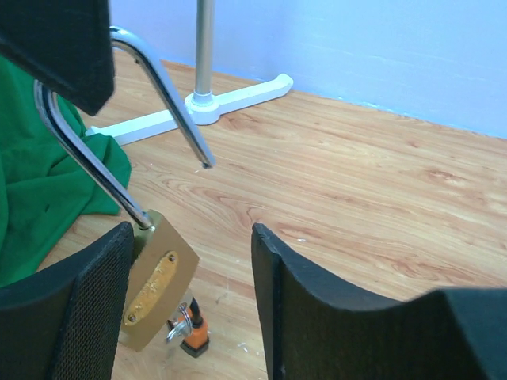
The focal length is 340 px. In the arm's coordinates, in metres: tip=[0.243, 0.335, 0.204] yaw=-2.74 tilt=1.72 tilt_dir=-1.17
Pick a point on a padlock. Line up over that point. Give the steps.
Padlock: at (159, 297)
Going straight down, the gripper lands at: (193, 281)
Gap right in the image ≈ -0.016 m
Gap up in the image ≈ -0.010 m
Image right, in the arm's axes = (cos(yaw), sin(yaw)) = (cos(-2.74), sin(-2.74)) = (-0.920, -0.391)
Image up, in the arm's axes = (-sin(yaw), cos(yaw)) = (0.391, -0.920)
Move = gap right × image right + gap up × image up = -0.016 × (-0.920, -0.391) + (-0.010) × (0.391, -0.920) = (0.011, 0.015) m
New position = tip + move = (0.243, 0.335) + (0.011, 0.015) = (0.254, 0.350) m
Distance to move = √(0.011² + 0.015²) = 0.019 m
Lined up before moving (within 0.02 m)? 0.019 < 0.02, so yes
